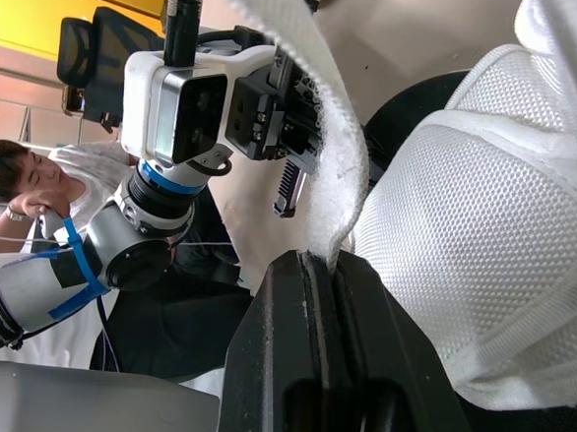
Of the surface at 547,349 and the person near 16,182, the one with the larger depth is the person near 16,182.
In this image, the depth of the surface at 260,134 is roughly 21.1 cm.
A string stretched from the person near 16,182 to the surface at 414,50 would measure 112.6 cm.
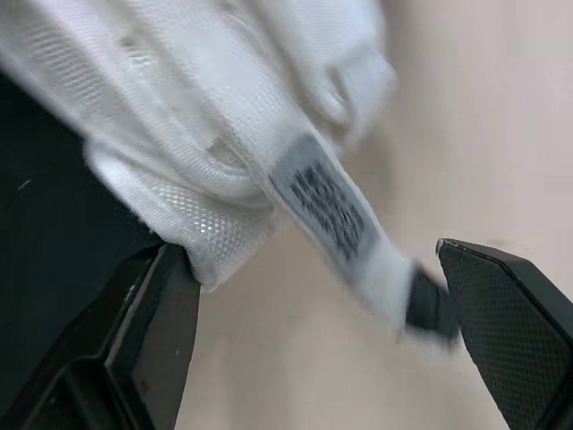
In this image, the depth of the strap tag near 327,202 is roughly 8.6 cm.
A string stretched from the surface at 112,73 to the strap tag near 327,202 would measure 5.5 cm.
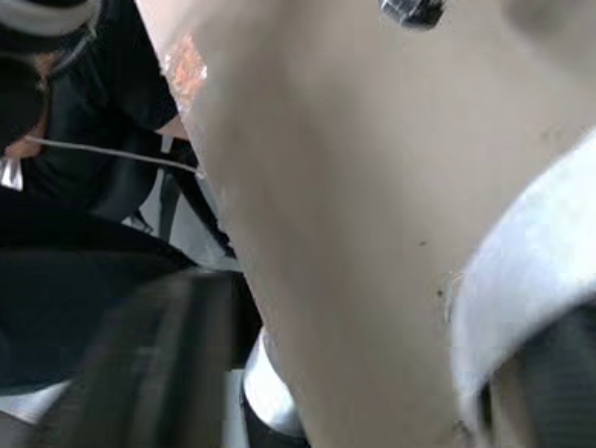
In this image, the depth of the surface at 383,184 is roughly 18.9 cm.
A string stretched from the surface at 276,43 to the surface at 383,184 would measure 9.2 cm.
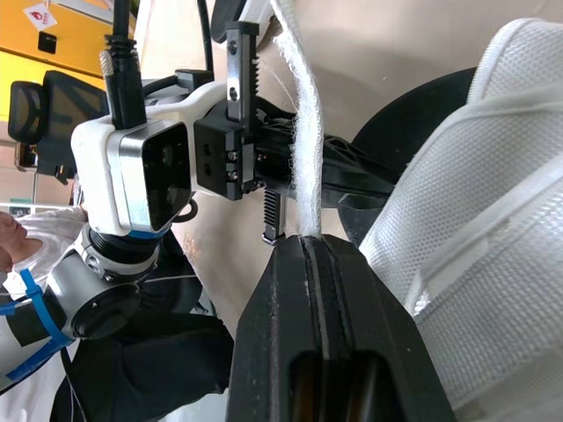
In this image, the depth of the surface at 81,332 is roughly 28.7 cm.
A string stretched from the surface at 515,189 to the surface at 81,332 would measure 32.1 cm.
